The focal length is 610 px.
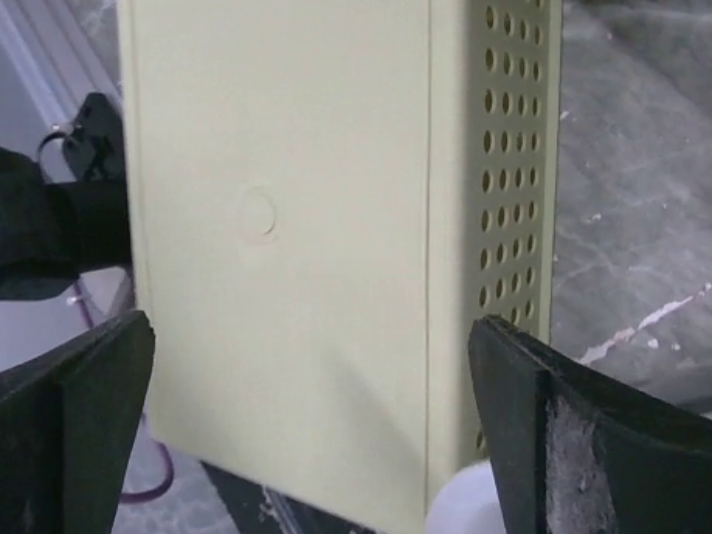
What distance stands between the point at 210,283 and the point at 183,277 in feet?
0.065

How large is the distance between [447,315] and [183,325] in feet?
0.490

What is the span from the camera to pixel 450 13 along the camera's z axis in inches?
8.08

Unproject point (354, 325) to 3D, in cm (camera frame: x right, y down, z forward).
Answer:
(-0.1, 2.4, 24.9)

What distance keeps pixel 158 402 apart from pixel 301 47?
0.676 ft

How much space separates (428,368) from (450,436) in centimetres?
2.7

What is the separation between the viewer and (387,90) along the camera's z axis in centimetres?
22.3

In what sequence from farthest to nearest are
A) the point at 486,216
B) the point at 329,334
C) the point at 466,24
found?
the point at 329,334 > the point at 486,216 > the point at 466,24

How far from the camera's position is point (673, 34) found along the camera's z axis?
0.791ft

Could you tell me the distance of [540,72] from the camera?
25.7 centimetres

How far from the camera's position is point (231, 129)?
0.881ft

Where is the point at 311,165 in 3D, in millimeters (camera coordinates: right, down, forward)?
(-18, -41, 248)

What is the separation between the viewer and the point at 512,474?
120 mm

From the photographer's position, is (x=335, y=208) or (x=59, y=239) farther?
(x=59, y=239)

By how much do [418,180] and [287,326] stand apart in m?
0.091

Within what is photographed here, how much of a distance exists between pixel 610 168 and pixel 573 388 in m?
0.193

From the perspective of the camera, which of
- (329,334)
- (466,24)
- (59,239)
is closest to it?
(466,24)

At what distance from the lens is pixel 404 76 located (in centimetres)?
21.8

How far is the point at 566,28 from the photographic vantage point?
263 mm

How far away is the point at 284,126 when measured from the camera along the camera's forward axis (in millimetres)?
252

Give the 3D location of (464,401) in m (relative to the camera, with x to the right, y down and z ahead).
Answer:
(0.041, 0.051, 0.233)

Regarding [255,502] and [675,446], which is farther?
[255,502]

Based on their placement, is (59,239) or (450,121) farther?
(59,239)
